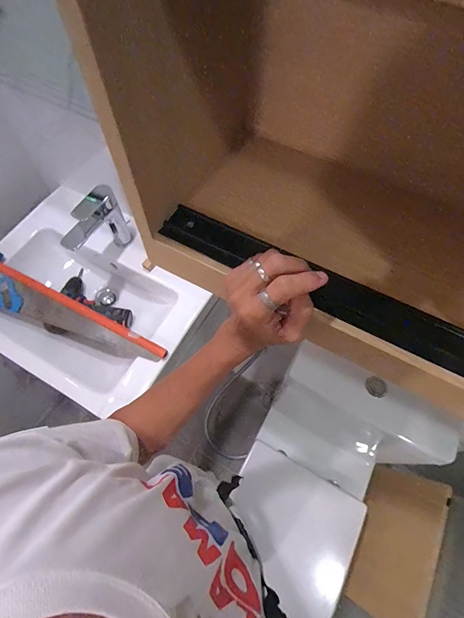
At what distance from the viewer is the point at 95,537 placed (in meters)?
0.198

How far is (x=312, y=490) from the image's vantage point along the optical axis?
93.1 centimetres

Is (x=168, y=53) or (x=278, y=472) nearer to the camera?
(x=168, y=53)

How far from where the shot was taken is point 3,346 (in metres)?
0.754

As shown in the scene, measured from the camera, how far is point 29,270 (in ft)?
2.734

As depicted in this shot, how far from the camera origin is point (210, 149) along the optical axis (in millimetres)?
352

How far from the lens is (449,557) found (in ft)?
2.735

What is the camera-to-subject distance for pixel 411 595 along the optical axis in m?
0.838

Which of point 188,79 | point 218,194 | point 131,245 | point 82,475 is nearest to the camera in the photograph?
point 82,475

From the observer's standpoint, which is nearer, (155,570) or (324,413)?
(155,570)

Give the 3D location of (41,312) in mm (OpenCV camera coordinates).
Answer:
(-436, 8, 733)

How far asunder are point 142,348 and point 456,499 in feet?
3.112

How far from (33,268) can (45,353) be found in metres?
0.237

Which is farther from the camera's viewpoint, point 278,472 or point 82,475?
point 278,472

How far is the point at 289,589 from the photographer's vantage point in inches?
32.79

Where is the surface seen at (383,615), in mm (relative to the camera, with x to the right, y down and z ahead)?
(399, 811, 842)

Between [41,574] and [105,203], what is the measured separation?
0.640 meters

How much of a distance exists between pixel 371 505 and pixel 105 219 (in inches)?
43.24

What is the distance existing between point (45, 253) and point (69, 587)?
824 millimetres

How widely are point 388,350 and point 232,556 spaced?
26.2cm

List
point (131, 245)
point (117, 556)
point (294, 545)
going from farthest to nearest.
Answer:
point (294, 545) → point (131, 245) → point (117, 556)

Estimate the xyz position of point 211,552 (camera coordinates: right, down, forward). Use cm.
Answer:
(-1.8, 21.2, 27.7)

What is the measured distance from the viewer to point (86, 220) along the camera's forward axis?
2.216ft
